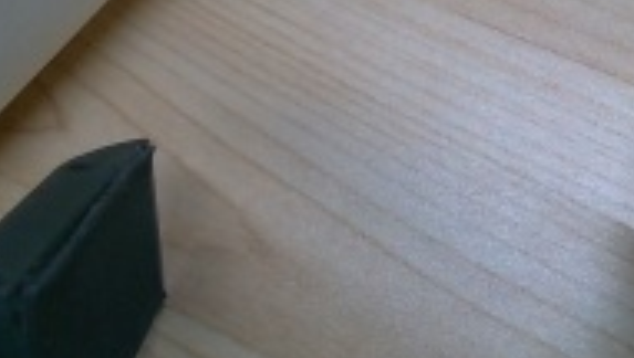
Input: How far is the surface at 393,270 from me, looking through this camera?
[A] 0.083 m
[B] 0.120 m
Output: B
Input: Please report the distance between the lens and the surface at 403,140.
[A] 0.080 m
[B] 0.129 m
Output: B
Input: What's the distance from my viewpoint to the surface at 107,353?
[A] 0.082 m
[B] 0.029 m
[C] 0.049 m
[D] 0.018 m
Output: A
